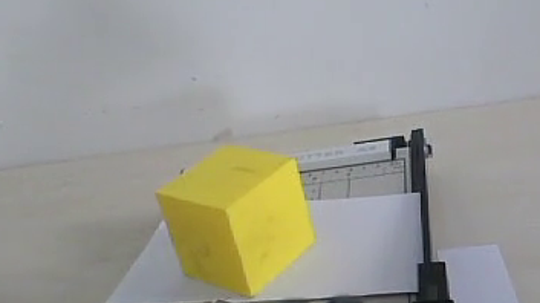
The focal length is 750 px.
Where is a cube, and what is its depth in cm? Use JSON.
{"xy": [236, 211], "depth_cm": 41.3}
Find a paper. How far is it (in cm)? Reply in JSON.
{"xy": [364, 251], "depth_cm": 45.4}
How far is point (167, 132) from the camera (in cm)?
74.9
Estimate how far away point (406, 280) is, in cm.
42.0
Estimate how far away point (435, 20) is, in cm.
66.3
